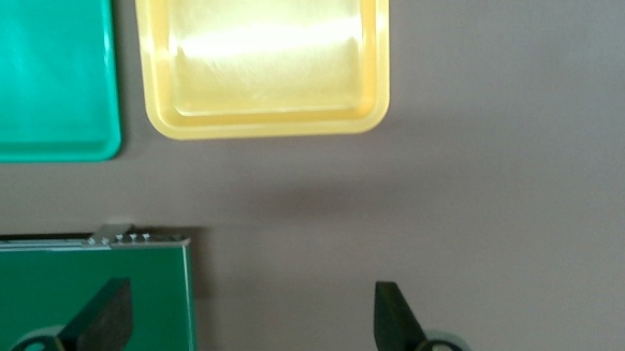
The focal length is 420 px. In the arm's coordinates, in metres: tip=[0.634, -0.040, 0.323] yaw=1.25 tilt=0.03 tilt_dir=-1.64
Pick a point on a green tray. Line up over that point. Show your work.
Green tray: pixel (27, 78)
Going straight down, the gripper lands at: (280, 157)
Offset right in the picture ≈ -0.293 m
Offset up in the picture ≈ 0.095 m
Picture right, in the arm's axes = (cos(yaw), sin(yaw)) = (cos(1.25), sin(1.25)) = (0.315, 0.949)
Picture up, in the arm's axes = (-sin(yaw), cos(yaw)) = (-0.949, 0.315)
Move = offset right × picture right + offset up × picture up = -0.293 × (0.315, 0.949) + 0.095 × (-0.949, 0.315) = (-0.182, -0.248) m
New position = tip + move = (0.634, -0.040) + (-0.182, -0.248) = (0.452, -0.288) m
Length of the move = √((-0.182)² + (-0.248)²) = 0.308 m
Already lined up (within 0.02 m)? 0.308 ≥ 0.02, so no
